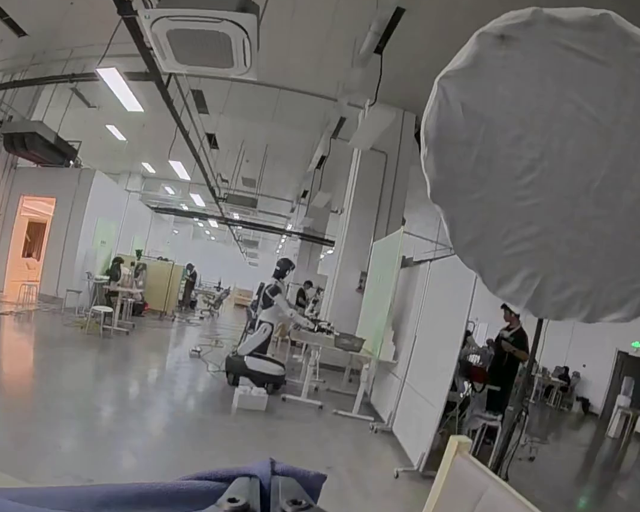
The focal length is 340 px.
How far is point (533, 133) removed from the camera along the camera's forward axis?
0.666 meters

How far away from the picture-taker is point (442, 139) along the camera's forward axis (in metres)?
0.785

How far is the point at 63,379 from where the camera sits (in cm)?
244.4

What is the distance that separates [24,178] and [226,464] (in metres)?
7.257

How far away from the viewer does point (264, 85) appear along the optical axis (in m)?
5.769

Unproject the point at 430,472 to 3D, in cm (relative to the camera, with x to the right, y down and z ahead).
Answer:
(95.8, 165.8, 226.8)

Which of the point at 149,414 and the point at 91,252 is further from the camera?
the point at 91,252

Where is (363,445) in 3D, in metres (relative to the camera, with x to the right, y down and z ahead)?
(0.440, 1.659, 2.695)

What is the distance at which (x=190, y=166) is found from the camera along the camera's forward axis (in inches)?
278.00

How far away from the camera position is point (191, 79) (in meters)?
5.674

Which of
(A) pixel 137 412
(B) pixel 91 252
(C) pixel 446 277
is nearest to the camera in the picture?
(A) pixel 137 412

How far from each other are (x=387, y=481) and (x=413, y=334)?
1.530 meters

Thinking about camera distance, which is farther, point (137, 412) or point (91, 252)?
point (91, 252)

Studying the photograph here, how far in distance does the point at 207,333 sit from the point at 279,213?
301.3 cm

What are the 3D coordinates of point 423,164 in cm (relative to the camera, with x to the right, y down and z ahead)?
(26.6, -24.1, 84.7)

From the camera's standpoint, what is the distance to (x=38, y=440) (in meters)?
1.377

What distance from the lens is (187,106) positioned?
559.2 centimetres

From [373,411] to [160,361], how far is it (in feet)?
9.203

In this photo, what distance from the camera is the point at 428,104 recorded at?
762 mm

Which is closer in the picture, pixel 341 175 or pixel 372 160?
pixel 372 160

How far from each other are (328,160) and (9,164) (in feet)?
22.336

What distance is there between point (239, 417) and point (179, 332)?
11.799 ft

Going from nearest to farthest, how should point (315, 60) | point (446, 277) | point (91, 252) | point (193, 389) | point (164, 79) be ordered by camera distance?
point (446, 277)
point (193, 389)
point (164, 79)
point (315, 60)
point (91, 252)
